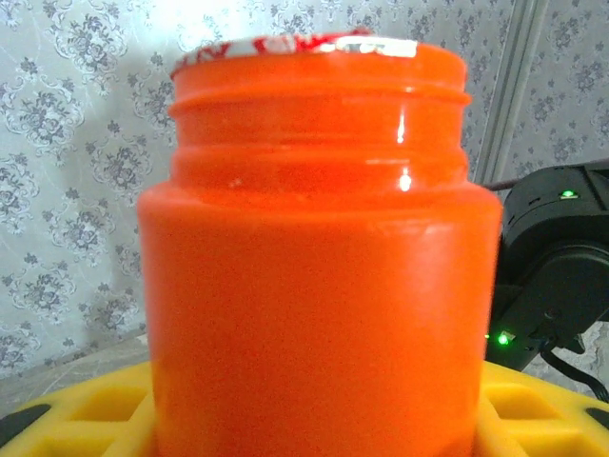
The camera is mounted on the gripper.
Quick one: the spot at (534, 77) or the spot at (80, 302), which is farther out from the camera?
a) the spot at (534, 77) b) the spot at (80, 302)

a)

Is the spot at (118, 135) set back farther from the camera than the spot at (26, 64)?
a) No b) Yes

b)

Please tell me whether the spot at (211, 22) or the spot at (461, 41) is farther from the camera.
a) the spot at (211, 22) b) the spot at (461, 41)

b)

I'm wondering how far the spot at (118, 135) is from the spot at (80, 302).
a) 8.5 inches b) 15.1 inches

a)

